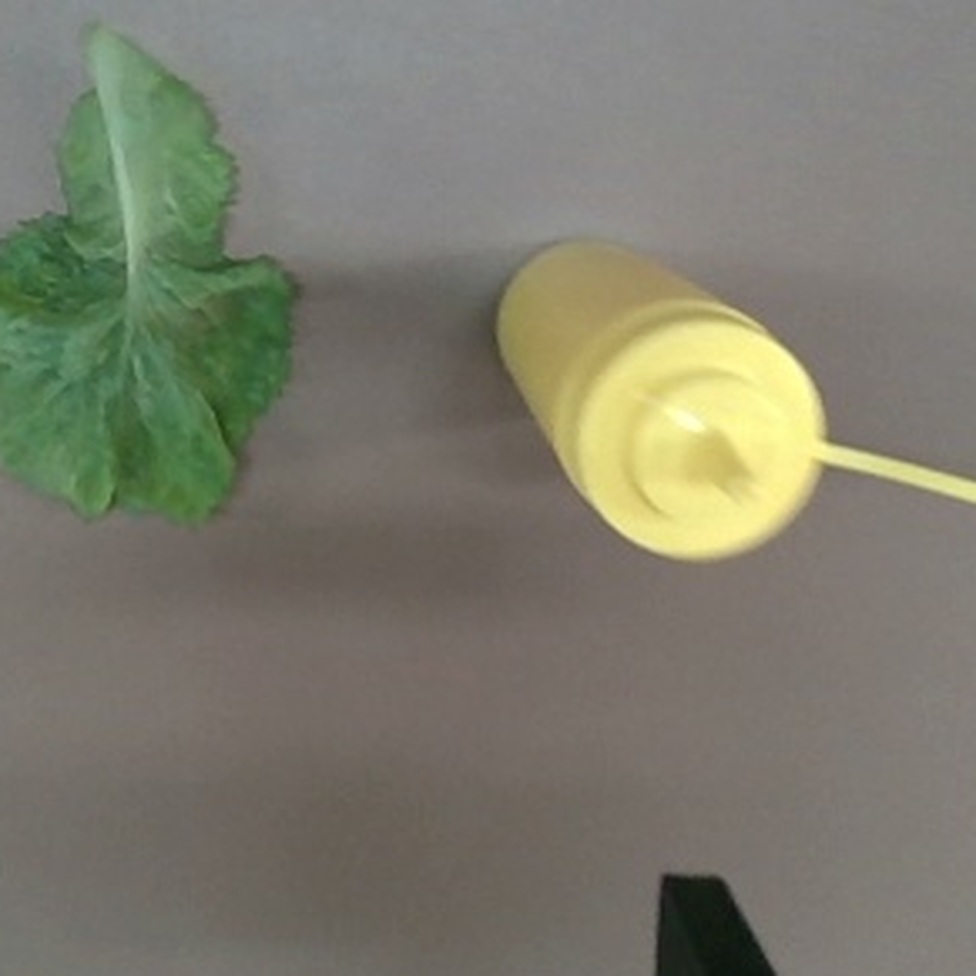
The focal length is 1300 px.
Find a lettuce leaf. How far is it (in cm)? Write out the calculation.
Pixel: (115, 370)
Endpoints: (47, 496), (217, 146)
Size in pixels = sqrt((217 - 47)**2 + (496 - 146)**2) = 389 px
Physical size ~ 14.3 cm
Distance = focal length * physical size / size in pixels = 1300 * 14.3 / 389 = 47.8 cm
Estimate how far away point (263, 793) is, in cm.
52.5
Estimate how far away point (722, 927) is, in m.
0.13
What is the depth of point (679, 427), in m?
0.31
